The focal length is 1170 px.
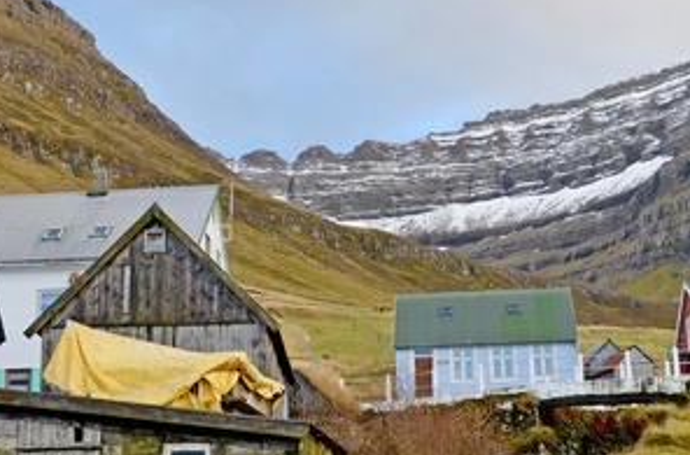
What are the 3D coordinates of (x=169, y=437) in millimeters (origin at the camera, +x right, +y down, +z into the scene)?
(-2537, 3035, 16752)

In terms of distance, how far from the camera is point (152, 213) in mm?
29322

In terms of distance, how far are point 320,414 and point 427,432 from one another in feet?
14.8

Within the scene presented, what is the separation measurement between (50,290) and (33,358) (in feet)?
9.43

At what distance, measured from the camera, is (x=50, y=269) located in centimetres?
4658

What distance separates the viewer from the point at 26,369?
146 feet

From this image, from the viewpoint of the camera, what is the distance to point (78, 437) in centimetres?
1694

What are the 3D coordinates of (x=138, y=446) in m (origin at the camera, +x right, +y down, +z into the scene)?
(-2.97, 3.17, 16.76)

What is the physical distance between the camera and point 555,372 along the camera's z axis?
223 feet

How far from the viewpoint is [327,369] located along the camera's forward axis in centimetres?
6273

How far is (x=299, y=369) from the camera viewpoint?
55.4m

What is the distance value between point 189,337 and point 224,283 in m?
1.65

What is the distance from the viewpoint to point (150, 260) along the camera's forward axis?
29277 mm

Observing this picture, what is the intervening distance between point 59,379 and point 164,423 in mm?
7051

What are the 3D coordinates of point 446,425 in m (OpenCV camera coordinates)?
(4.25, 8.33, 48.32)

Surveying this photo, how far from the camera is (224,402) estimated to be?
21.7 meters

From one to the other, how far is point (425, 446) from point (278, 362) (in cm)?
1494
